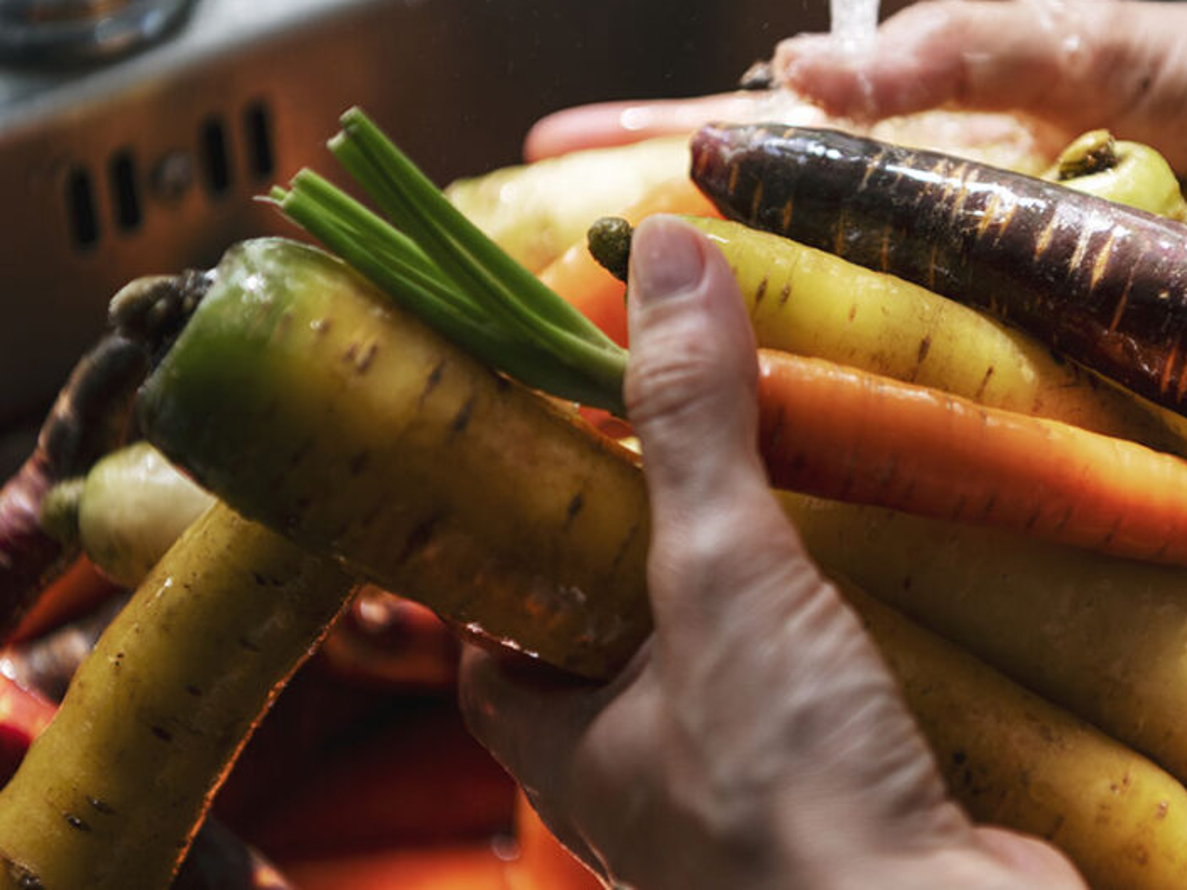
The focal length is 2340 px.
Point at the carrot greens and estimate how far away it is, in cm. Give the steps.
Position in the image: (449, 271)
Endpoints: (301, 171), (623, 406)
Apparent size = √((623 − 301)² + (406 − 171)²) = 399 px
True size ≈ 6.0 cm
Distance = focal length × true size / apparent size = 2340 × 6.0 / 399 = 35.2 cm
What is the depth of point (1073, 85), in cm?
49.8
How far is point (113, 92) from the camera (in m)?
0.521
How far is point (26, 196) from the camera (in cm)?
51.5
